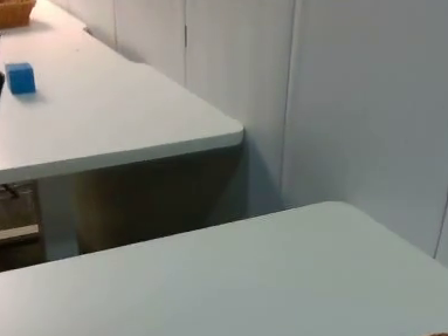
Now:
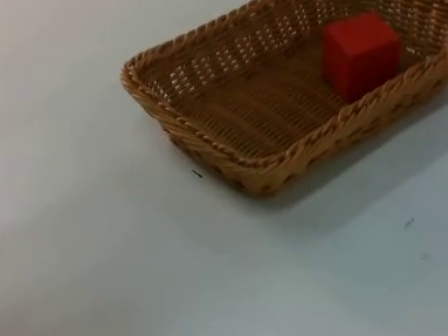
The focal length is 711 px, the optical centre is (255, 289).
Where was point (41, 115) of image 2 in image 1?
out of view
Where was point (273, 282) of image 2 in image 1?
out of view
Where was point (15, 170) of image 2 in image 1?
out of view
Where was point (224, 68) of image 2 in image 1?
out of view
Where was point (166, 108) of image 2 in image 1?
out of view
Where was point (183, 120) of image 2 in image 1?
out of view
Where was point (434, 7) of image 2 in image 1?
out of view
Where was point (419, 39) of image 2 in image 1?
out of view
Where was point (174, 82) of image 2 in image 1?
out of view
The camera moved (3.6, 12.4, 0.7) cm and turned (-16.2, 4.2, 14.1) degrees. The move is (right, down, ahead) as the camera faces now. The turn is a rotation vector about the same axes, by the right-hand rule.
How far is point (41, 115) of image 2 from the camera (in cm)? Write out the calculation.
Same point in image 1: out of view, so can't triangulate
Depth ≈ 68.6 cm
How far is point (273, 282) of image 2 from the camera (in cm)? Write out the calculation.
Same point in image 1: out of view, so can't triangulate
Depth ≈ 52.6 cm
